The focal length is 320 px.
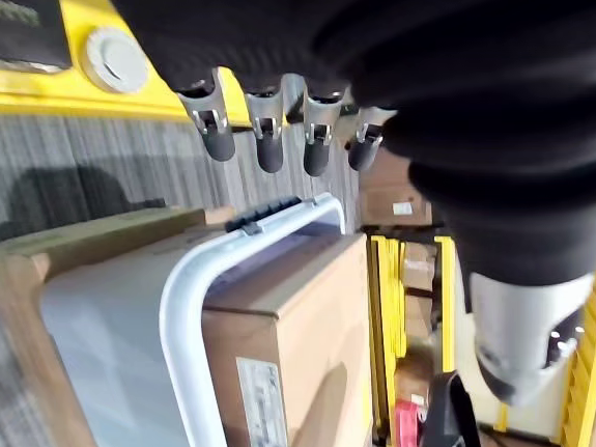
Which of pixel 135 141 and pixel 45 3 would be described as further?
pixel 135 141

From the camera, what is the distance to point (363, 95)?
6.5 centimetres

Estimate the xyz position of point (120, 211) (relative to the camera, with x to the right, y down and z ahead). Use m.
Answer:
(-0.375, -0.025, 0.703)

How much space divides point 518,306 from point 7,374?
776 millimetres

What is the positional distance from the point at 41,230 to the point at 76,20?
370 mm

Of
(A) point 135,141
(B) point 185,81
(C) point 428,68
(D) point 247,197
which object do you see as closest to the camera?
(C) point 428,68

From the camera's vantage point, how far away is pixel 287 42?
0.065 meters

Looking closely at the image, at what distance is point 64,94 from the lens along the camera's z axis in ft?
1.354

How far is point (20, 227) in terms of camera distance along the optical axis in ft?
1.862

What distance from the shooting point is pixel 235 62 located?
7.9 centimetres

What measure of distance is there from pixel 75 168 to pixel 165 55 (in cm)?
67.7

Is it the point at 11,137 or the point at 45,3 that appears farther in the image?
the point at 11,137

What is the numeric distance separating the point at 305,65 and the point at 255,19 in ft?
0.048

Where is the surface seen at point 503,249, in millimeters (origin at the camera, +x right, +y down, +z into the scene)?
(40, 5, 62)

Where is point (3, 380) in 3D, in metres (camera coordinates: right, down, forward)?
(-0.503, 0.269, 0.554)

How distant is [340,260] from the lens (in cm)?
41.3

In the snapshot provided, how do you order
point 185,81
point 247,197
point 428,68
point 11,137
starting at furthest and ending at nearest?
1. point 247,197
2. point 11,137
3. point 185,81
4. point 428,68

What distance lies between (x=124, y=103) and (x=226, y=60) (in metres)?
0.474

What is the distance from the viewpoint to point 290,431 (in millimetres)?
330

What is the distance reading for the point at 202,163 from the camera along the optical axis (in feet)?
2.854

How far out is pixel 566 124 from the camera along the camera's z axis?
4.4 cm

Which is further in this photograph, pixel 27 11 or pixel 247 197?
pixel 247 197
